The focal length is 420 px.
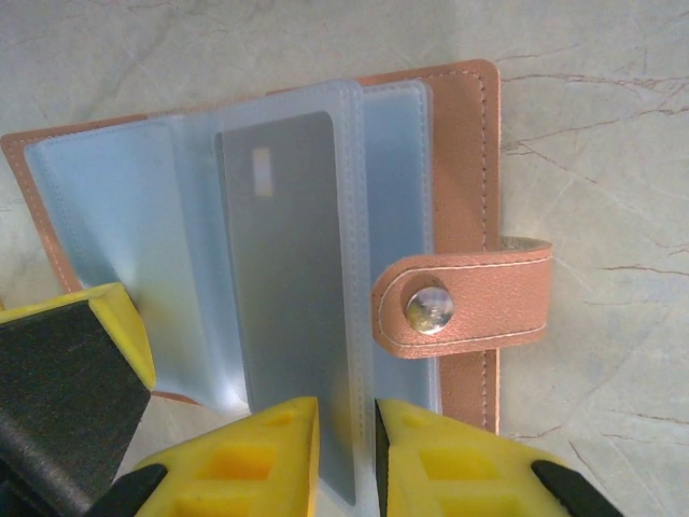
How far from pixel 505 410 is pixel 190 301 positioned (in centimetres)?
10.0

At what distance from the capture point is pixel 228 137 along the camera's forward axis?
0.112 metres

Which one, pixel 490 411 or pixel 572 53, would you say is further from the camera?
pixel 490 411

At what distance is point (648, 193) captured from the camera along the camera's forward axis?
0.301 ft

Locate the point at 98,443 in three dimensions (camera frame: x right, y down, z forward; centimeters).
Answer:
(-6.5, 4.9, 11.2)

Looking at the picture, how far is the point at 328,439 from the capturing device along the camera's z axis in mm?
103

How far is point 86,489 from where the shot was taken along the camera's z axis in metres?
0.108

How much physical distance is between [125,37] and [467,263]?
12.4cm

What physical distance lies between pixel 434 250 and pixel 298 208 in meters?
0.037

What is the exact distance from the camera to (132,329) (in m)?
0.133

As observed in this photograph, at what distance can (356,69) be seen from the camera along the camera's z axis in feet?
0.353

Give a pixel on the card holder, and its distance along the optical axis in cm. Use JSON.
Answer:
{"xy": [468, 162], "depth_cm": 10.0}

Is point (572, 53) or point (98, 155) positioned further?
point (98, 155)

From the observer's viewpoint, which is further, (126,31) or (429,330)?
(126,31)

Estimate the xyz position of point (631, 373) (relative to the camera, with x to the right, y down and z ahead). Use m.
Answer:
(0.072, 0.028, 0.103)

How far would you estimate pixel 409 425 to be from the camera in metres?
0.075

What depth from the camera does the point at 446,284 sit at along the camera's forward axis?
8.3 centimetres

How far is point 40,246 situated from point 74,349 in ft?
0.283
